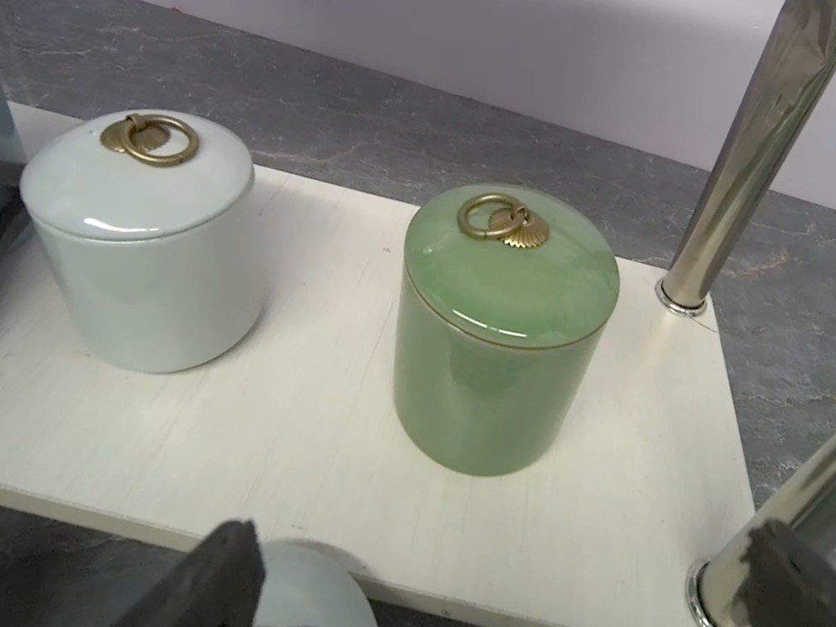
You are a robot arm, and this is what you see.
Operator: Is the white glossy ceramic canister at (134, 189) still farther away than 20 cm along the line the tool tip is pointing?
Robot: No.
Operator: Verify: TCP axis passes within 2.3 cm of the olive green tea canister at (511, 283).
Robot: Yes.
Operator: Where is the white glossy ceramic canister at (134, 189) left-right relative to the gripper fingers, and how far? In centimeters, please.
Robot: 13 cm left.
